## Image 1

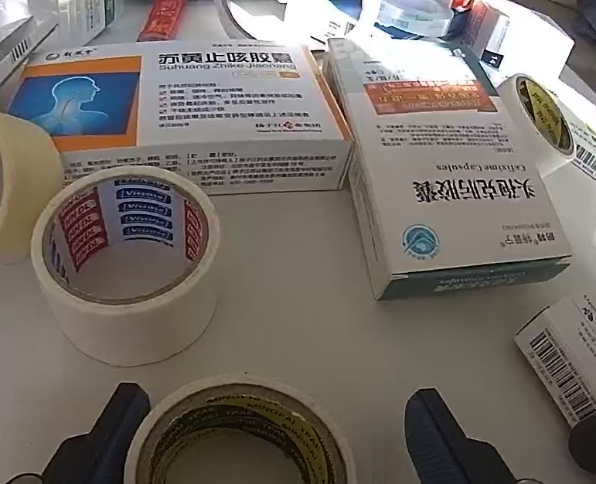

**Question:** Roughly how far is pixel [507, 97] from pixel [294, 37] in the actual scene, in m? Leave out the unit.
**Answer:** 0.126

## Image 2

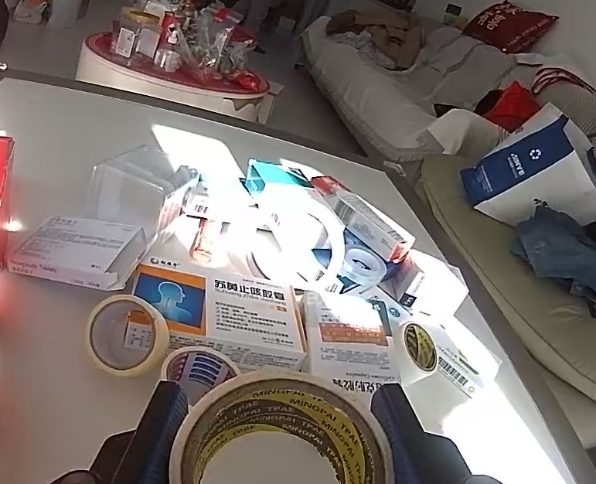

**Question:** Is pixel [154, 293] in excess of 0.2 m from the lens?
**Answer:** yes

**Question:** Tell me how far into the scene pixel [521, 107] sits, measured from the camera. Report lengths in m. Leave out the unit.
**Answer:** 1.567

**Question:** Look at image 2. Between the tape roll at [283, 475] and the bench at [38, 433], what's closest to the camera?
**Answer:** bench

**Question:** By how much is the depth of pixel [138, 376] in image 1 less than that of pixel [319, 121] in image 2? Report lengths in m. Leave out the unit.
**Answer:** 2.716

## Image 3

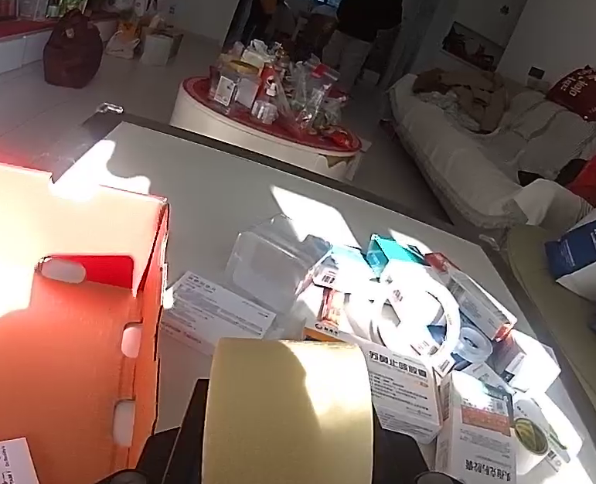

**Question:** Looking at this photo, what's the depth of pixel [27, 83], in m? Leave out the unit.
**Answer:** 2.133

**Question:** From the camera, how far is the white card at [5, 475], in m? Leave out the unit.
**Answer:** 0.177

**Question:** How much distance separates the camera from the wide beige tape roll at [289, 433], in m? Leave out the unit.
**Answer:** 0.079

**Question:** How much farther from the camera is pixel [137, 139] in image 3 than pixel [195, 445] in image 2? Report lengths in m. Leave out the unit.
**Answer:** 0.544

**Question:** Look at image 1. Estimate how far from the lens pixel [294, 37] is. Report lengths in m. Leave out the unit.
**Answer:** 0.252

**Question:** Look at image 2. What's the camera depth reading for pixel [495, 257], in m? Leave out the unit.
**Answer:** 0.957

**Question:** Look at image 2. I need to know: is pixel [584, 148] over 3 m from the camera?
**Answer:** no

